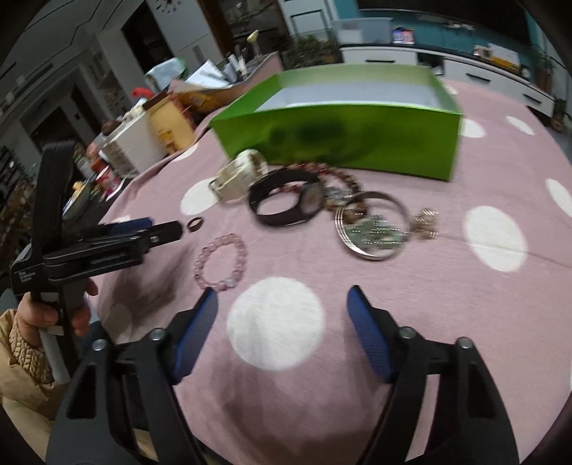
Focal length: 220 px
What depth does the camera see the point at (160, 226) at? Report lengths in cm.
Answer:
17.3 cm or so.
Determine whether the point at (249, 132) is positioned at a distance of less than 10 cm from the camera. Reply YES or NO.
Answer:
NO.
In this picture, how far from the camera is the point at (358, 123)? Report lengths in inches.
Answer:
6.7 in.
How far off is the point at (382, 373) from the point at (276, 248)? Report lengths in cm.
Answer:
roughly 13.5 cm
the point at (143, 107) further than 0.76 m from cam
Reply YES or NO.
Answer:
NO.
